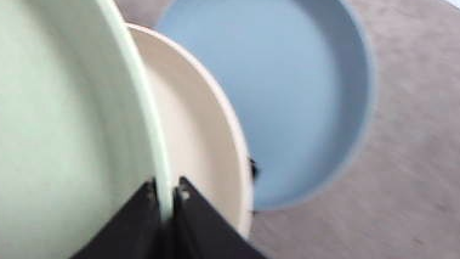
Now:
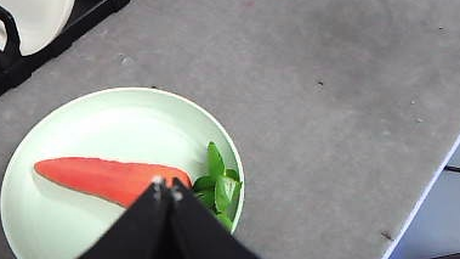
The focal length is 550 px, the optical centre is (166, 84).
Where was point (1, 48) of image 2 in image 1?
out of view
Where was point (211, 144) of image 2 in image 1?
out of view
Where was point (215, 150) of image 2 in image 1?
out of view
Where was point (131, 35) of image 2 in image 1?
out of view
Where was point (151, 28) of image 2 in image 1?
out of view
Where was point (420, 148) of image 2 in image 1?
out of view
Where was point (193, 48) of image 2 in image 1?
out of view
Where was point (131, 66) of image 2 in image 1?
out of view
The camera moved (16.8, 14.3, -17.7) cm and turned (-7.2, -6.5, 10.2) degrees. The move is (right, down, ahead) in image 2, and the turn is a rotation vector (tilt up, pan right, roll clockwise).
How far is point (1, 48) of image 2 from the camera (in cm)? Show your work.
Match in image 1: out of view, so can't triangulate
Depth ≈ 56.6 cm
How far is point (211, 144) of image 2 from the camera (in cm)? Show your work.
Match in image 1: out of view, so can't triangulate
Depth ≈ 48.4 cm
